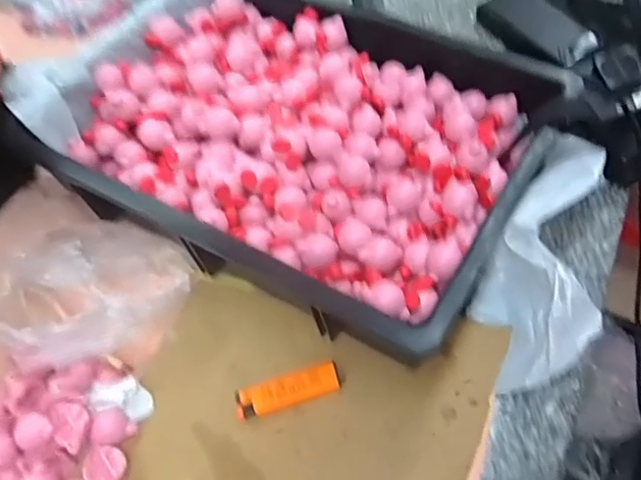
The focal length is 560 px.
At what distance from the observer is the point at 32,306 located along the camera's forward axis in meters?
0.532

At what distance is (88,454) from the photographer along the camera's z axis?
17.69 inches

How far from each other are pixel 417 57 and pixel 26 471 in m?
0.488

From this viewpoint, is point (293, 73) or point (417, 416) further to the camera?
point (293, 73)

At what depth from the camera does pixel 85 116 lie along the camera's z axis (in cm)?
60.0

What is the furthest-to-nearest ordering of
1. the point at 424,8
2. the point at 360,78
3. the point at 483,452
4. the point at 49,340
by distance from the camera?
the point at 424,8, the point at 360,78, the point at 49,340, the point at 483,452

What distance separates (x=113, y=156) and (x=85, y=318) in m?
0.175

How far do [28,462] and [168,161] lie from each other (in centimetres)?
26.7

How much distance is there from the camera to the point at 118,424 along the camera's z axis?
0.459 meters

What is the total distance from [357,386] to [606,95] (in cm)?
38.8

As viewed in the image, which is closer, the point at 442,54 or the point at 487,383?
the point at 487,383

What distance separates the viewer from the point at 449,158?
1.619 ft

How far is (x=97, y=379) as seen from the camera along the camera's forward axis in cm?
48.9

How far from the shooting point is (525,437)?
411 millimetres

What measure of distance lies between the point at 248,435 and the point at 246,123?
283 millimetres

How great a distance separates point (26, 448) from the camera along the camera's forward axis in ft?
1.482

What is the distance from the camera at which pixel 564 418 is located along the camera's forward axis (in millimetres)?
415

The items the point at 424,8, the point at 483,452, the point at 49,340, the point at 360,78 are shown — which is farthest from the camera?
the point at 424,8

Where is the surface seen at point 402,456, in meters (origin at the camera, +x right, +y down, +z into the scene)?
(0.064, 0.163, 0.414)

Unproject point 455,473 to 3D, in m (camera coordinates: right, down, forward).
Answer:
(0.102, 0.175, 0.405)

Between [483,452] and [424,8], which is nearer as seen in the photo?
[483,452]

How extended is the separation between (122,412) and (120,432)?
1.5cm

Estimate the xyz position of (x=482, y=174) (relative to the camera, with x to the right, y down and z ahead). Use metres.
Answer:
(0.146, -0.059, 0.484)
